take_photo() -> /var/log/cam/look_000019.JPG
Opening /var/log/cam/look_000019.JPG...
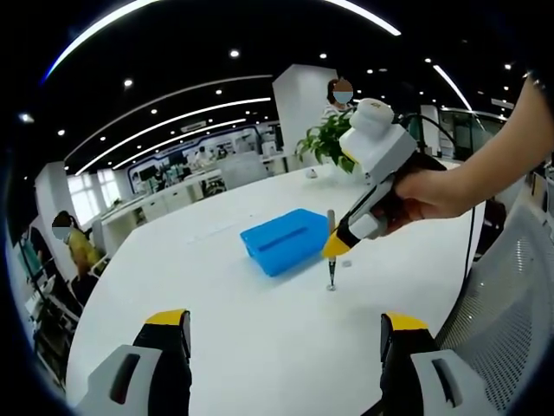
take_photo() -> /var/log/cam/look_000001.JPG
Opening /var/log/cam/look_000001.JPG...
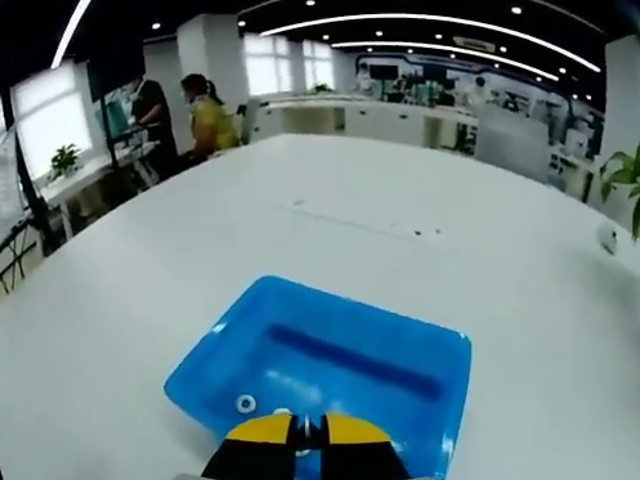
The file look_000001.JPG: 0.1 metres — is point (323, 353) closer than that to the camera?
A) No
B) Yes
A
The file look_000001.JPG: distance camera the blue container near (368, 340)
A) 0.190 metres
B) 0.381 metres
A
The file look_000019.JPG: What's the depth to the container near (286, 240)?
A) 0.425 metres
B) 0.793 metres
A
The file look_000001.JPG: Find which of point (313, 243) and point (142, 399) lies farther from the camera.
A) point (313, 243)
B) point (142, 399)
A
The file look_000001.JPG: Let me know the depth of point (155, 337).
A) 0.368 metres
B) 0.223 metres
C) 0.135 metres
B
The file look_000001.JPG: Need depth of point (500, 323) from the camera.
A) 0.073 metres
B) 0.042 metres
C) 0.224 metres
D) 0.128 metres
C
